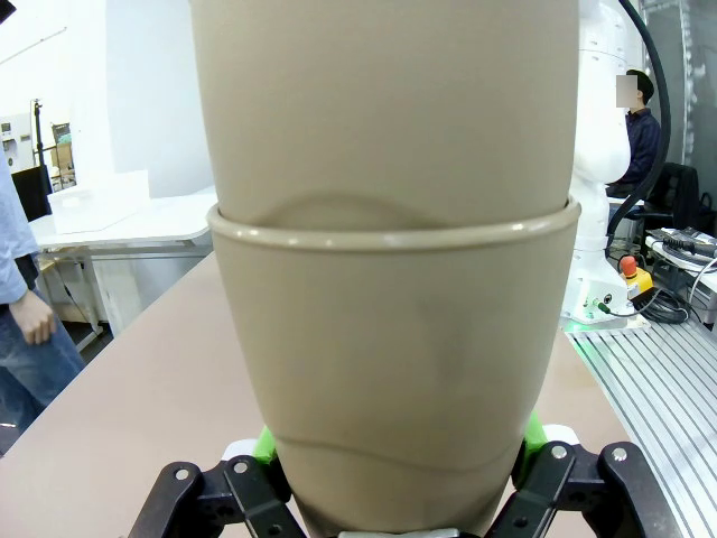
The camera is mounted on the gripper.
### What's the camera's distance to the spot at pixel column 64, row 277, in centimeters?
228.3 cm

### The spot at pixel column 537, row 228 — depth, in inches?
2.4 in

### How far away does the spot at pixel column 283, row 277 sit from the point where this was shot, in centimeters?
6.5 cm

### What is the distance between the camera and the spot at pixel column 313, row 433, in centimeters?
8.0 cm

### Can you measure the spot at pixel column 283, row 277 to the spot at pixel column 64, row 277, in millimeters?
2996 mm

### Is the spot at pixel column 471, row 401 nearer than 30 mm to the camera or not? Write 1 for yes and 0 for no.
0

